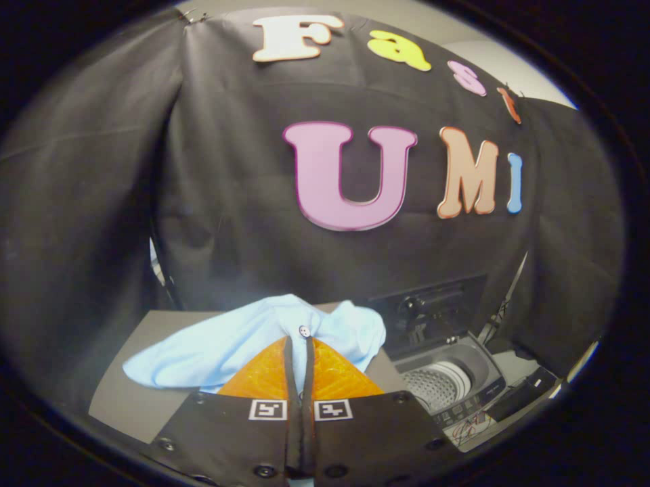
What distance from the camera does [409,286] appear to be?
2.153ft

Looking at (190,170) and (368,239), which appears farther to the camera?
(368,239)

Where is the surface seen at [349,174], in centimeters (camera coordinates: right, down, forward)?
(6.0, -18.3, 49.3)

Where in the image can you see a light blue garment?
(247,341)

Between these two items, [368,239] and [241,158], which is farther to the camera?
[368,239]

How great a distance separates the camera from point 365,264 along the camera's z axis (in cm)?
59.6

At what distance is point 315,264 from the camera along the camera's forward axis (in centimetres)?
57.1

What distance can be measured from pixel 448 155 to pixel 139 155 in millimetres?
727

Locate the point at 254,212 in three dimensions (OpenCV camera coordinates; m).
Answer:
(-0.160, -0.085, 0.490)

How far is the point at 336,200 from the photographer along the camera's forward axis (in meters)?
0.512

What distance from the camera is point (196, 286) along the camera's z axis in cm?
48.1

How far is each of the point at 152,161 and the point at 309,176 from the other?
1.166ft

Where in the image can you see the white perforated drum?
(437, 385)

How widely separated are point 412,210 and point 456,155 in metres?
0.244

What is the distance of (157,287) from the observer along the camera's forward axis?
0.382 metres

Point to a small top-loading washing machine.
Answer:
(481, 389)

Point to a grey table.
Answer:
[128, 402]

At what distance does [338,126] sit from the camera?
0.442m

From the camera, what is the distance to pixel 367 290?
63.4cm

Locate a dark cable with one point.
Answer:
(501, 314)

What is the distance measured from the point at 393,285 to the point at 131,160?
2.444 feet

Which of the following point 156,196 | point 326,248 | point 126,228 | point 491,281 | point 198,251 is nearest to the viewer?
point 126,228
